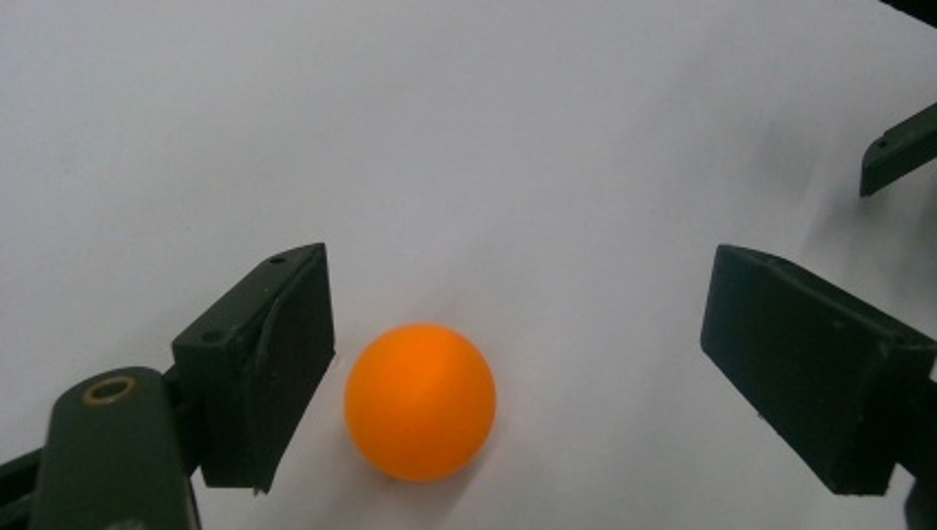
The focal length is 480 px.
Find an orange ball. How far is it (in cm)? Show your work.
Pixel: (420, 380)
Edges: (366, 456), (474, 348)
Apparent span = √((474 - 366)² + (456 - 348)²) = 153 px
Actual span ≈ 3.8 cm
Depth = focal length · actual span / apparent span = 480 · 3.8 / 153 = 11.9 cm
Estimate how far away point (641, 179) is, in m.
0.209
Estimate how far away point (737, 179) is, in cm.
21.9
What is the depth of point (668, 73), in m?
0.246
